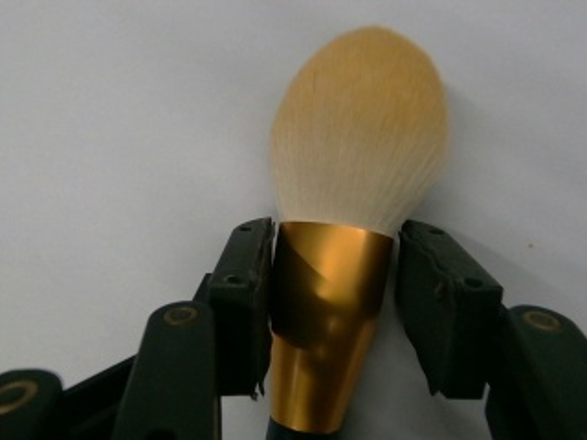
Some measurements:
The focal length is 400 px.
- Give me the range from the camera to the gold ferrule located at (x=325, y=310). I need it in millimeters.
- 80 millimeters
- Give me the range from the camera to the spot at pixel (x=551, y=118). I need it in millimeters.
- 116 millimeters
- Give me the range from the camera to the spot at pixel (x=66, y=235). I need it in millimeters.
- 124 millimeters
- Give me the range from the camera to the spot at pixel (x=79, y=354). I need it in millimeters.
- 116 millimeters
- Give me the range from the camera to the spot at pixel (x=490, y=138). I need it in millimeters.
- 116 millimeters
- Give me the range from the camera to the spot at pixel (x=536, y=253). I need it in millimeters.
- 108 millimeters
